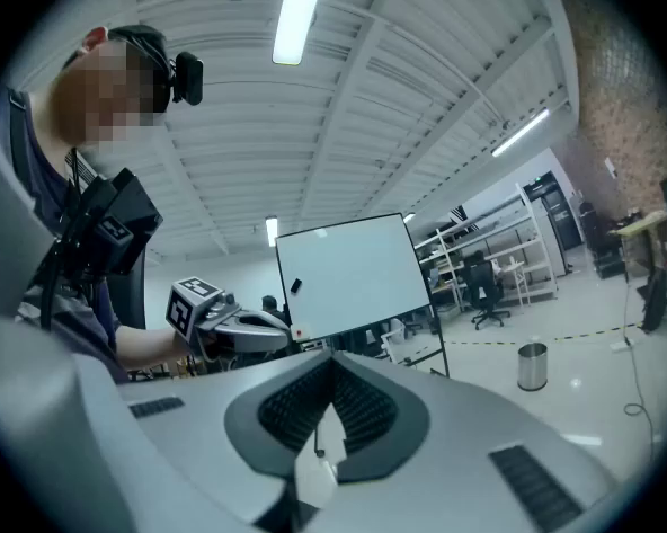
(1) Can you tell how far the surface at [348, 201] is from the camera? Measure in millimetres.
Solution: around 3377 millimetres
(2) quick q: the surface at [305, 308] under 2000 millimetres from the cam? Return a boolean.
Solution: true
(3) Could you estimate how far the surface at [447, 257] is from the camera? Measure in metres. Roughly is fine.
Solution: around 3.46 metres
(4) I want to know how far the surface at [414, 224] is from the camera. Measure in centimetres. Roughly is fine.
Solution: around 485 centimetres
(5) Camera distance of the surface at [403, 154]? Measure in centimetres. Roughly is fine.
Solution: around 229 centimetres
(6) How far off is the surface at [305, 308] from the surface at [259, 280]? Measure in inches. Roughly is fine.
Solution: around 118 inches
